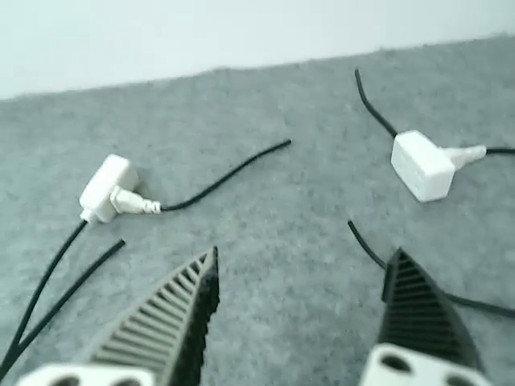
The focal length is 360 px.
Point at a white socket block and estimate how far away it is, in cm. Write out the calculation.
Location: (422, 165)
Endpoints: (397, 134), (447, 195)
Size in pixels = sqrt((447 - 397)**2 + (195 - 134)**2) = 79 px
Actual size ~ 5.5 cm
Distance from the camera = focal length * actual size / size in pixels = 360 * 5.5 / 79 = 25.1 cm
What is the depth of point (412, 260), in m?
0.11
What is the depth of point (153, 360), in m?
0.08
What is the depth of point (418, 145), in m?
0.26
